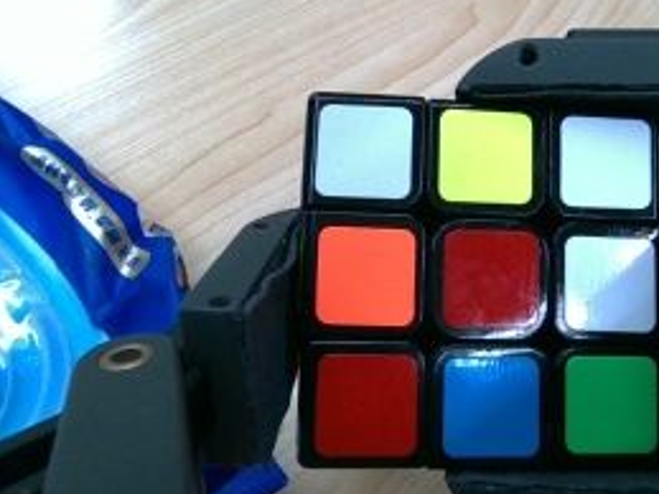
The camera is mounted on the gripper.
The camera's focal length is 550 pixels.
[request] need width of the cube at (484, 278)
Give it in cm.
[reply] 1.6
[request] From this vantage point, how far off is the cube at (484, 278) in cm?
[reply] 8.8
